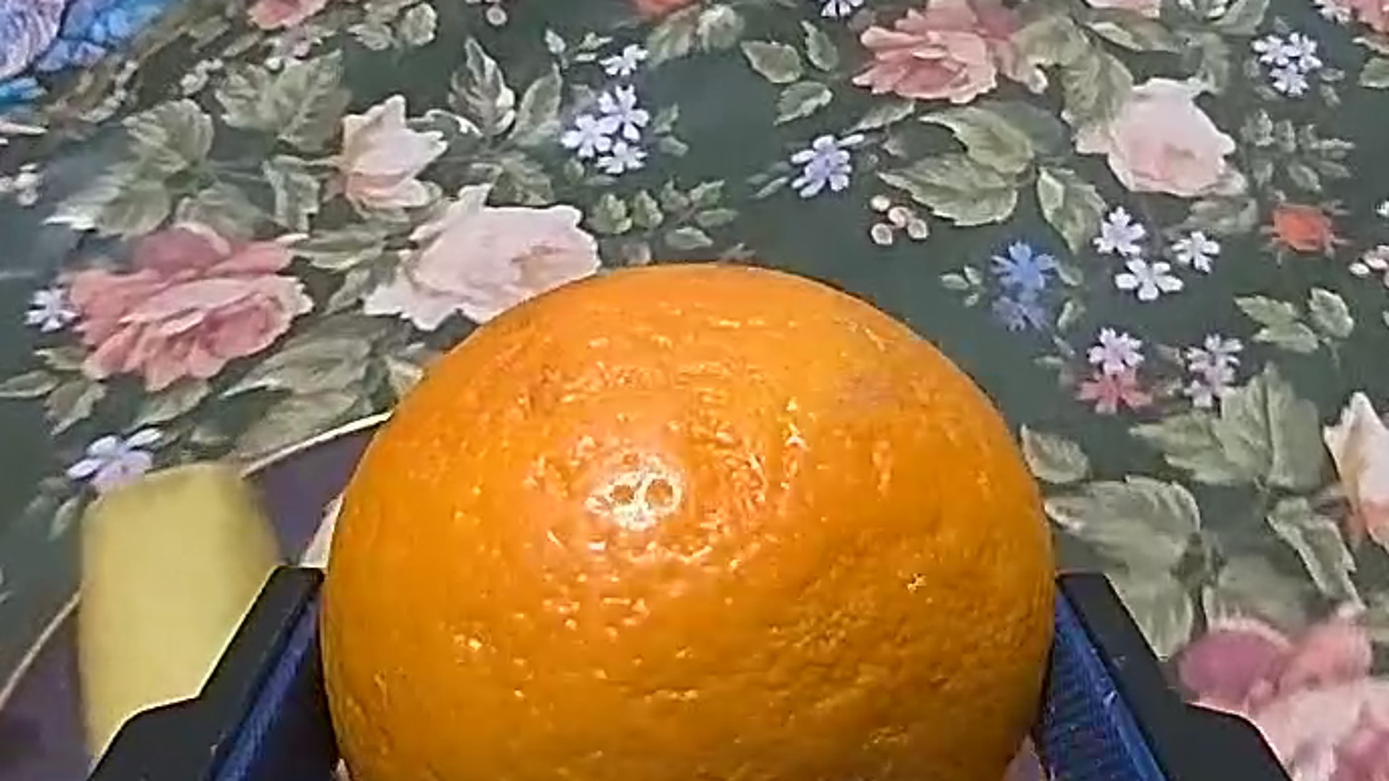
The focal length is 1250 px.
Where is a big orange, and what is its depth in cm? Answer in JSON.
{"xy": [689, 586], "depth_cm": 9.0}
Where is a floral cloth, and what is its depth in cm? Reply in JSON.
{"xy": [1371, 232], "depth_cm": 27.8}
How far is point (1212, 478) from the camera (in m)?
0.23
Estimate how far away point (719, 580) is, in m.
0.09
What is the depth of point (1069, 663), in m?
0.10
